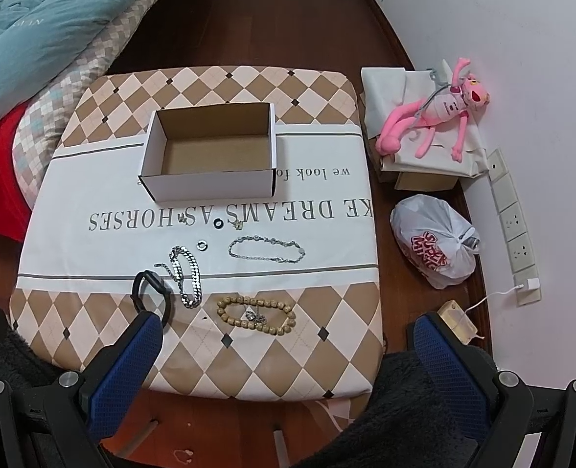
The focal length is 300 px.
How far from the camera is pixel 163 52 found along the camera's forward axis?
1.185 m

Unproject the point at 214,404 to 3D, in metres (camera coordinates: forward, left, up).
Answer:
(0.685, 0.191, -0.447)

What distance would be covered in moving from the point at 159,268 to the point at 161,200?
0.101 metres

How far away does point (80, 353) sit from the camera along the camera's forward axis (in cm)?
32.1

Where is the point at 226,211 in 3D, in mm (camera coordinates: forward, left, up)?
(415, 85, 31)

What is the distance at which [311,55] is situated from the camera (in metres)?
1.229

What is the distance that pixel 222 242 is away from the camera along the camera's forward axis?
0.398 m

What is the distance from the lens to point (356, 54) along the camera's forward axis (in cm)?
126.6

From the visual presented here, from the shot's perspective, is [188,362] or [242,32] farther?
[242,32]

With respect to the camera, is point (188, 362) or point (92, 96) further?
point (92, 96)

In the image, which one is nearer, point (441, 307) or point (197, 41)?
point (441, 307)

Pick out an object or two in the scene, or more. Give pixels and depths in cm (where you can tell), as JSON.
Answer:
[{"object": "empty white cardboard box", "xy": [210, 152], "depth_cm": 44.6}, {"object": "pink plush toy", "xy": [432, 111], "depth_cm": 79.6}, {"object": "black band", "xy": [151, 289]}, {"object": "thick silver chain", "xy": [188, 270]}, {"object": "thin silver bracelet", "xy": [266, 250]}, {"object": "plastic bag", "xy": [435, 248], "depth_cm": 70.9}]

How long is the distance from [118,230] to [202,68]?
362mm

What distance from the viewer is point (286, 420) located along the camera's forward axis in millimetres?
686

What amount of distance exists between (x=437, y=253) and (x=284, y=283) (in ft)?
1.647

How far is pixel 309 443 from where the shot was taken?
2.183ft

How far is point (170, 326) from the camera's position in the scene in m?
0.352

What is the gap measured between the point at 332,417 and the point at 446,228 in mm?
580
